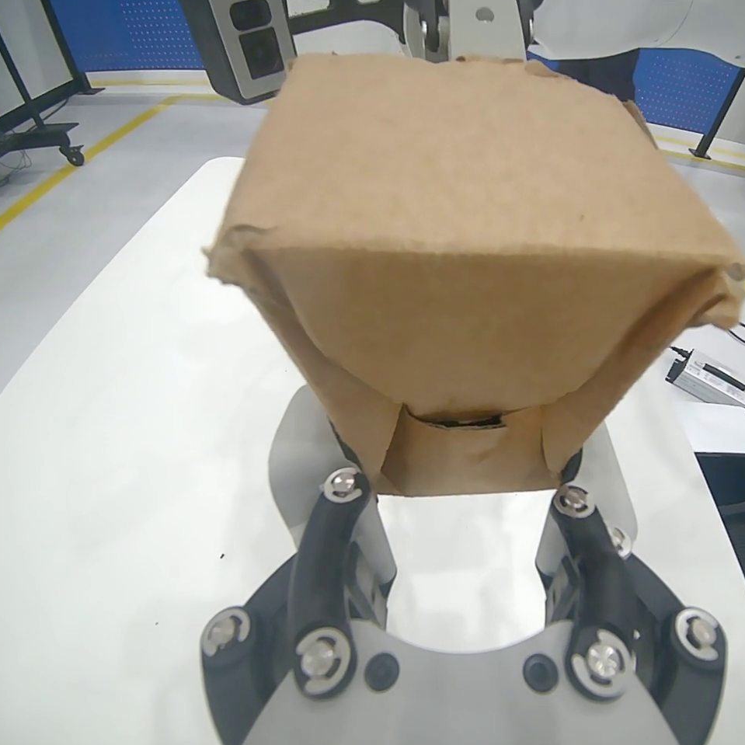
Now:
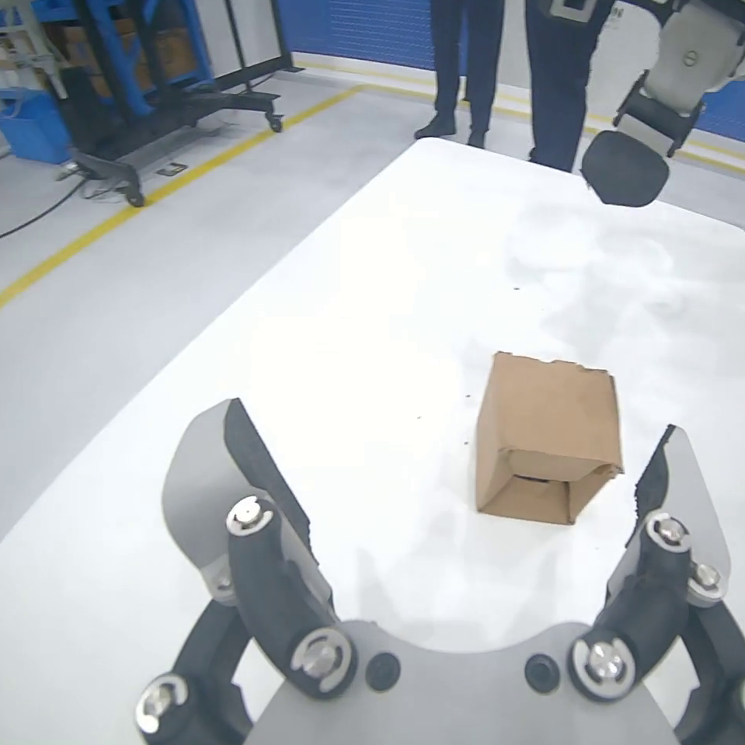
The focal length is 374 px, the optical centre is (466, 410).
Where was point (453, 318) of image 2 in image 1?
[256, 395]
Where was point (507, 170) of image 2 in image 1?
hidden
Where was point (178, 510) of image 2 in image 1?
moved
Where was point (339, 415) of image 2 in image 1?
[106, 584]
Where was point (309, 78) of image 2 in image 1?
[111, 97]
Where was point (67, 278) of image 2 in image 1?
out of view
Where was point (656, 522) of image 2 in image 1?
on the gripper
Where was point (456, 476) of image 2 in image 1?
hidden
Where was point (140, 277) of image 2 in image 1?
out of view
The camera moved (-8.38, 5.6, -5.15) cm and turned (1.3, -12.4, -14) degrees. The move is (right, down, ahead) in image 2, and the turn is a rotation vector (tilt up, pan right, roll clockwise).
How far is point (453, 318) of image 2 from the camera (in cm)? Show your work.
In image 1: (256, 395)
Lens distortion: small
Without the rotation = (256, 395) rotated by (-1.3, 12.4, 14) degrees = (360, 368)
Parallax in x = 360 - 453 = -93 px
Pixels from centre = 360 - 466 = -106 px
Depth = (focal length · move right - pixels from centre · move ahead) / parallax = (374 · (-8.38) - (-106) · (-5.15)) / (-93) = (-3134.12 - 545.9) / (-93) = -3680.02 / (-93) = 39.6 cm
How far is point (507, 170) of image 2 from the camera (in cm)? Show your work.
In image 1: hidden, so can't triangulate
Depth by eye ≈ 60.8 cm
